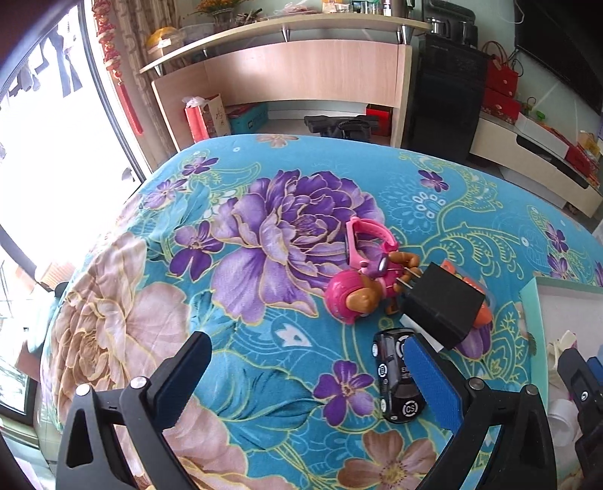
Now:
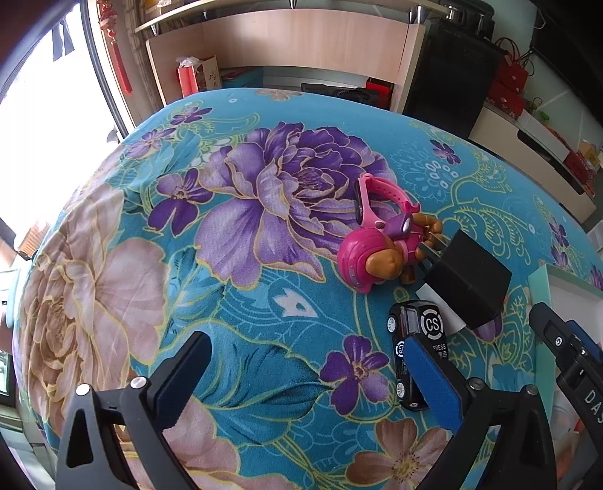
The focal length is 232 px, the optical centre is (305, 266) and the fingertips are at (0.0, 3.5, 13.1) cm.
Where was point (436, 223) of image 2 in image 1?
[413, 258]
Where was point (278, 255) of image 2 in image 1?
[279, 296]
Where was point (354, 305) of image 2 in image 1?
[343, 334]
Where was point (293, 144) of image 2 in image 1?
[290, 193]
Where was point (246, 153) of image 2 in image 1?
[249, 204]
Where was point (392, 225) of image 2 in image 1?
[374, 264]
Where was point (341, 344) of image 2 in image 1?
[331, 367]
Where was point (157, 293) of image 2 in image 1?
[180, 329]
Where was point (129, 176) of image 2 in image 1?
[149, 226]
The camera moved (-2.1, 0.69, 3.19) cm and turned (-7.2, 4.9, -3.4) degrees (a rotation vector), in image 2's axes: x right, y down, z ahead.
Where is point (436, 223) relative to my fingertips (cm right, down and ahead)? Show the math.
In image 1: (413, 258)
Lens distortion: too large to triangulate
Depth ≈ 14.4 cm
Right of the camera ≈ 9.3 cm
Down from the camera ≈ -3.0 cm
Offset = (right, down, depth) - fingertips = (9.3, -3.0, 14.4) - (0.0, 3.5, 13.1) = (9.3, -6.5, 1.3) cm
Between the fingers? no
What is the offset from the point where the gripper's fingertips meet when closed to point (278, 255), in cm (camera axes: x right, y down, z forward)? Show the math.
In image 1: (279, 296)
Lens distortion: small
Without the rotation = (279, 296) rotated by (7.2, -4.9, 3.4) degrees = (258, 265)
Disparity in x = 258 - 278 = -20 px
Pixels from centre = 258 - 305 = -47 px
Depth = (focal length × move right - pixels from centre × move ahead) / disparity = (232 × (-2.1) - (-47) × 3.19) / (-20) = (-487.2 - (-149.93)) / (-20) = -337.27 / (-20) = 16.9 cm
Right of the camera = (x - centre x) × depth / focal length = (278 - 305) × 16.9 / 232 = -2.0 cm
Down from the camera = (y - centre y) × depth / focal length = (255 - 266) × 16.9 / 232 = -0.8 cm
Offset = (right, down, depth) - fingertips = (-2.0, -0.8, 16.9) - (0.0, 3.5, 13.1) = (-2.0, -4.3, 3.8) cm
Between the fingers? no
